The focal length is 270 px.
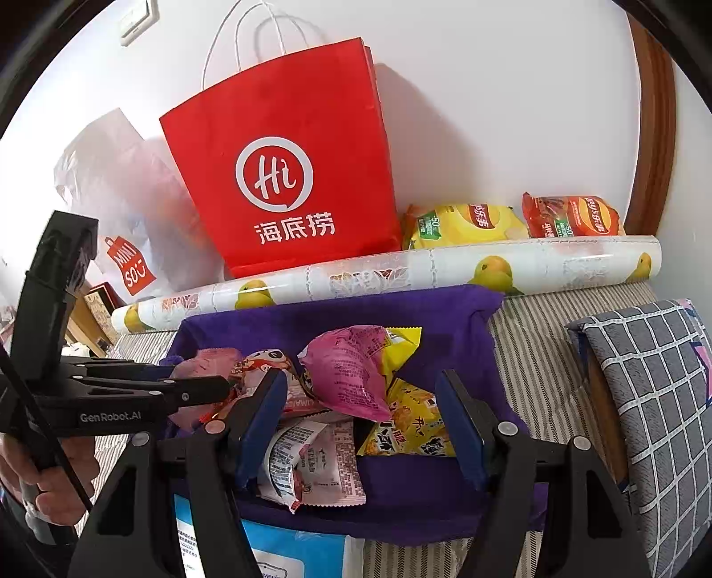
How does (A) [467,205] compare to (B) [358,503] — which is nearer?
(B) [358,503]

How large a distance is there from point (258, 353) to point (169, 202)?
0.813 feet

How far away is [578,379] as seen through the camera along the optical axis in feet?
0.615

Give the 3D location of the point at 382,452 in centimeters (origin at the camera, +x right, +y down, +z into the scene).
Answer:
(1.5, 10.5, 17.1)

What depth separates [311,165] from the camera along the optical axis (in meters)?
0.233

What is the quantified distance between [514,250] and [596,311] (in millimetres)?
135

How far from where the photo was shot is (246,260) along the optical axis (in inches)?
12.78

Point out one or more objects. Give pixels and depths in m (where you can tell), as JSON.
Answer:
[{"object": "checked cushion", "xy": [658, 400]}, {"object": "fruit-print roll", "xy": [400, 271], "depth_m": 0.255}]

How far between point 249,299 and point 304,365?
0.403ft

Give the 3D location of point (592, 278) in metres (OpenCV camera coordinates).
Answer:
(0.266, -0.028, 0.231)

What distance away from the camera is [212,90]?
0.568 feet

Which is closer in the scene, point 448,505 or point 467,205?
point 448,505

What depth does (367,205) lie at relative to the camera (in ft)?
0.857

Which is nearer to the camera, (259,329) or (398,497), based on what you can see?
(398,497)

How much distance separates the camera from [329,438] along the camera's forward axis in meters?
0.179

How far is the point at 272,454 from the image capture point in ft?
0.520

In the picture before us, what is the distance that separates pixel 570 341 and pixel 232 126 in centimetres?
39.6

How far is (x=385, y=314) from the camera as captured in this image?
0.857 feet
